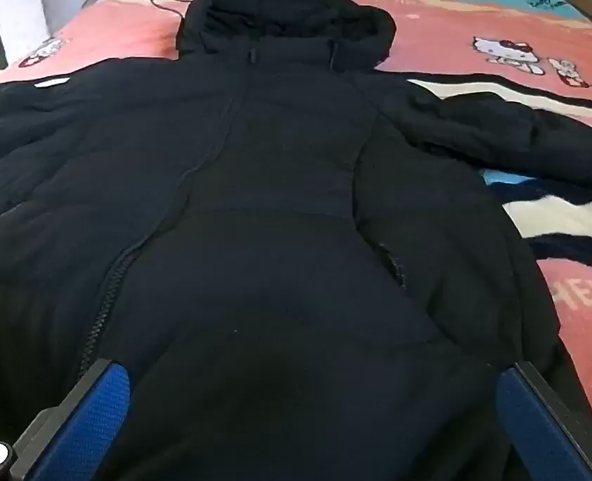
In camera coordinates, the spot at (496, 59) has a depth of 0.693 m.
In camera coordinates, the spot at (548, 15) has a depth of 0.953 m.
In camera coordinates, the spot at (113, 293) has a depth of 0.229 m.
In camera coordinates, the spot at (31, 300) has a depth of 0.220 m.
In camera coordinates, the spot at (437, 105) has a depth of 0.468 m.
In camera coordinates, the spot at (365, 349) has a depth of 0.196 m.
